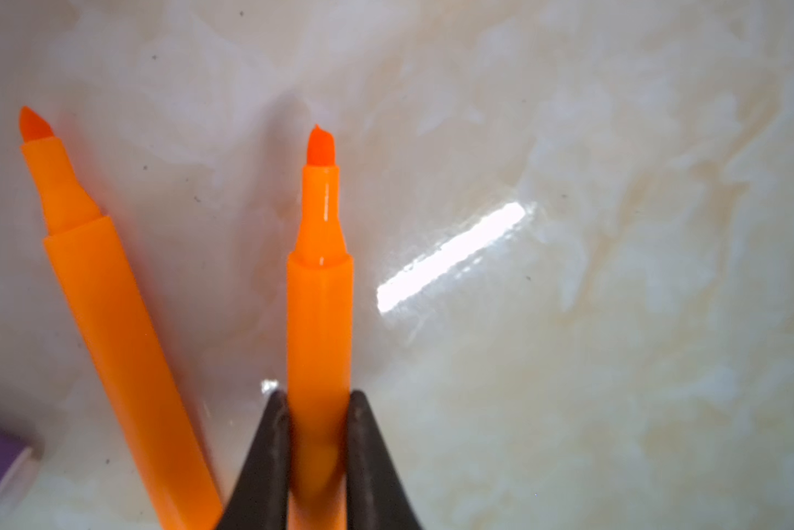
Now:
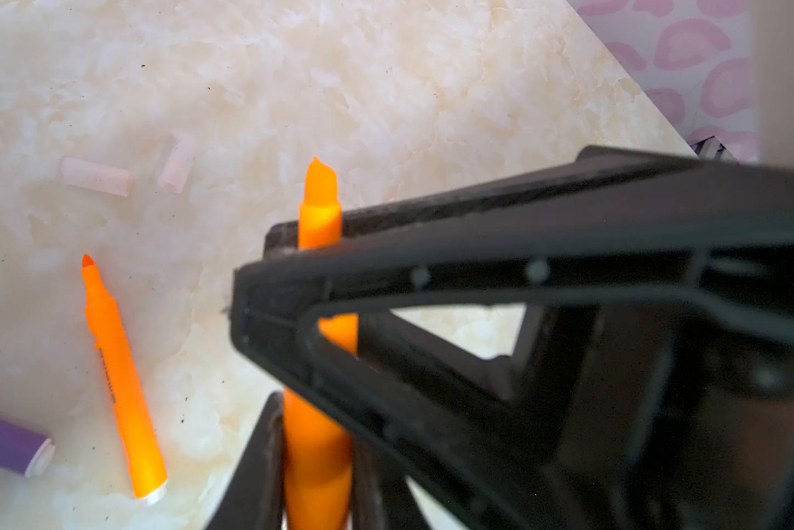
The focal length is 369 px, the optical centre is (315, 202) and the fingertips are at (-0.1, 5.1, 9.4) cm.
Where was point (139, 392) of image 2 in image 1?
[173, 399]
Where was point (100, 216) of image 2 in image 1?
[64, 0]
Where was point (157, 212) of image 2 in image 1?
[201, 2]
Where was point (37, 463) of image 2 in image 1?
[9, 492]
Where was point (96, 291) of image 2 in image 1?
[63, 206]
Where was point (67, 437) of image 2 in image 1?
[62, 440]
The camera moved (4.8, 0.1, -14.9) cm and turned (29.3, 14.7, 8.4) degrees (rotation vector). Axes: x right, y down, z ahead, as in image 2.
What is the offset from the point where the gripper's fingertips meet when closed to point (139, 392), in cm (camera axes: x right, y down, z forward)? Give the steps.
Same point in image 1: (173, 399)
Lens distortion: small
Corrected for the turn = (173, 399) rotated by (-29.3, -14.7, -8.4) degrees = (-39, 953)
Disparity in y = 953 − 392 = 561 px
Pixels from centre = 953 − 202 = 751 px
Depth = (focal length × move down − pixels from centre × move ahead) ÷ disparity = (369 × 0.1 − 751 × (-14.9)) ÷ 561 = (36.9 − (-11189.9)) ÷ 561 = 11226.8 ÷ 561 = 20.0 cm
Right of the camera ≈ -9.5 cm
Down from the camera ≈ 9.6 cm
Offset = (right, down, depth) − fingertips = (-9.5, 9.6, 20.0) − (-0.1, 5.1, 9.4) = (-9.4, 4.5, 10.6) cm
If I closed now, would that point be between the fingertips? no
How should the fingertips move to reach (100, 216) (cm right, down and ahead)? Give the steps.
Same point in image 1: (64, 0)
Lens distortion: small
Corrected for the turn = (64, 0) rotated by (-29.3, -14.7, -8.4) degrees = (-79, 234)
Disparity in x = -79 − 100 = -179 px
Pixels from centre = -79 − 315 = -394 px
Depth = (focal length × move right − pixels from centre × move ahead) ÷ disparity = (369 × 4.8 − (-394) × (-14.9)) ÷ (-179) = (1771.2 − 5870.6) ÷ (-179) = -4099.4 ÷ (-179) = 22.9 cm
Right of the camera = (x − centre x) × depth ÷ focal length = (100 − 315) × 22.9 ÷ 369 = -13.3 cm
Down from the camera = (y − centre y) × depth ÷ focal length = (216 − 202) × 22.9 ÷ 369 = 0.9 cm
Offset = (right, down, depth) − fingertips = (-13.3, 0.9, 22.9) − (-0.1, 5.1, 9.4) = (-13.2, -4.2, 13.5) cm
If I closed now, would that point be between the fingertips? no
